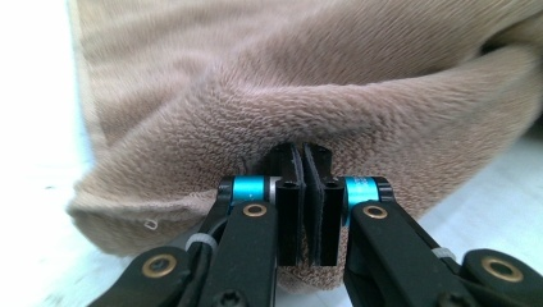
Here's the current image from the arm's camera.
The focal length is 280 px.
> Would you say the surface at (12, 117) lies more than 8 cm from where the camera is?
Yes
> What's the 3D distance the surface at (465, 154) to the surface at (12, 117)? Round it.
I get 23 cm.
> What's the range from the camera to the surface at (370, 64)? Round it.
Approximately 13 cm.
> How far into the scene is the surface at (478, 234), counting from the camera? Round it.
15 cm from the camera.
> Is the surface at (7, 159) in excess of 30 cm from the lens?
No
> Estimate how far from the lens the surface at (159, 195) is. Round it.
Its depth is about 10 cm.
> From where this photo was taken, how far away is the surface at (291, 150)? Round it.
That's 10 cm.
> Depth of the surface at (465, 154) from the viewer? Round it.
That's 12 cm.
